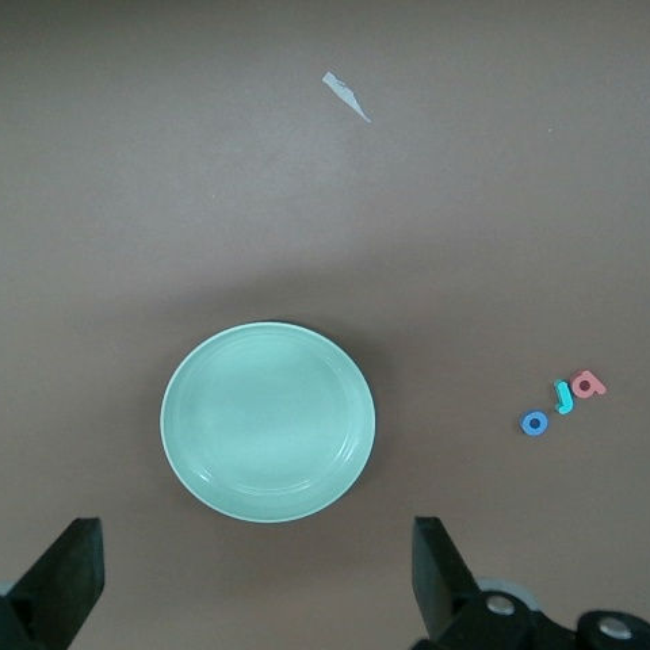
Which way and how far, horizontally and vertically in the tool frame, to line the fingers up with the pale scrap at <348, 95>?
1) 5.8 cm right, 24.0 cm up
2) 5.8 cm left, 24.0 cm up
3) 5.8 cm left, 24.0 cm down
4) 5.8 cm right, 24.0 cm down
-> 1
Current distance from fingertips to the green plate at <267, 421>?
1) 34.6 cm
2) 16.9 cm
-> 1
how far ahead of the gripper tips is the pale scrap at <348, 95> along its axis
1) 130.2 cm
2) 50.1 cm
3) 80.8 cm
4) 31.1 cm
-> 4
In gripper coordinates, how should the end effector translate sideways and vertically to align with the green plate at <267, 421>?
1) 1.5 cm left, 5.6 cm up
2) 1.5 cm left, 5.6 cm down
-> 2
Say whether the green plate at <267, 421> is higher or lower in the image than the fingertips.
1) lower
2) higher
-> 2
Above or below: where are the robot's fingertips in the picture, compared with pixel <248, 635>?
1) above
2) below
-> 1
